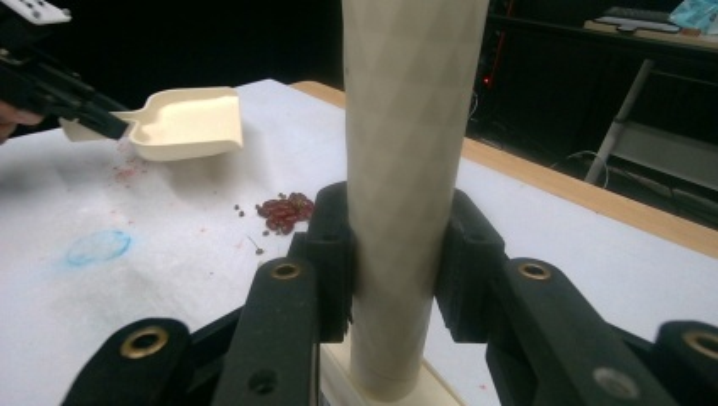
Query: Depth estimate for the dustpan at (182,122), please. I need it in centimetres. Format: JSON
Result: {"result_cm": 43.3}
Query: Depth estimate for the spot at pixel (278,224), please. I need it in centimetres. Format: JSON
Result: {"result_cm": 35.4}
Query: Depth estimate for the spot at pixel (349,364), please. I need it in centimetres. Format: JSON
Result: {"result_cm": 12.6}
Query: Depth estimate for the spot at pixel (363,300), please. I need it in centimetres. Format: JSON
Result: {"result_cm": 9.2}
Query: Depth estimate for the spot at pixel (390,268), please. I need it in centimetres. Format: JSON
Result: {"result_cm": 8.3}
